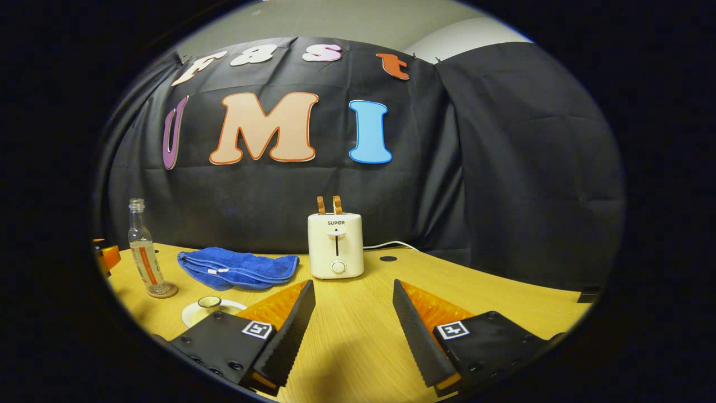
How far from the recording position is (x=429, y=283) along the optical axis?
361mm

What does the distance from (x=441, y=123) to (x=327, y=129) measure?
1.864ft

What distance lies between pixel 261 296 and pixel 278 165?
488 mm

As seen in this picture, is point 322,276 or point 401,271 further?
point 401,271

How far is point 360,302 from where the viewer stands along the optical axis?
300 millimetres

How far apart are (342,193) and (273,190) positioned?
0.26 meters

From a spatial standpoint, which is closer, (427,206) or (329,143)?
(329,143)

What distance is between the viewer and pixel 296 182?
624 millimetres

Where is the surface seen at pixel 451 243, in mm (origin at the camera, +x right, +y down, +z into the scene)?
(428, 216, 734)

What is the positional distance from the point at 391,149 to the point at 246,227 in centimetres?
66.8

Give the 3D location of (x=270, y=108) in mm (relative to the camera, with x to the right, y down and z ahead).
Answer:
(-342, -417, 568)

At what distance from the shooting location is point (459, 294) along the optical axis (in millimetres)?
282

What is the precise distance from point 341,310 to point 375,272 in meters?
0.21

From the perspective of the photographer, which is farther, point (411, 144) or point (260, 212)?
point (411, 144)

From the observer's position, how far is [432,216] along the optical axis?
0.74m

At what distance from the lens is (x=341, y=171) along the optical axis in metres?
0.68

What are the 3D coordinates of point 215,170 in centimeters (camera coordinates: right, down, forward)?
(-52.2, -13.1, 50.9)

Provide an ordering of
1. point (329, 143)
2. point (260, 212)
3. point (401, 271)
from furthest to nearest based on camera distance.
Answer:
point (329, 143), point (260, 212), point (401, 271)

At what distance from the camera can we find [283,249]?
63.0 centimetres

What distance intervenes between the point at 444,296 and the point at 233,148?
798 millimetres

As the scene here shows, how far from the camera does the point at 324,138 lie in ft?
2.13

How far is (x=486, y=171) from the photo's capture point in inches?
24.88

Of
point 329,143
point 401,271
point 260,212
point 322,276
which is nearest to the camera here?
point 322,276
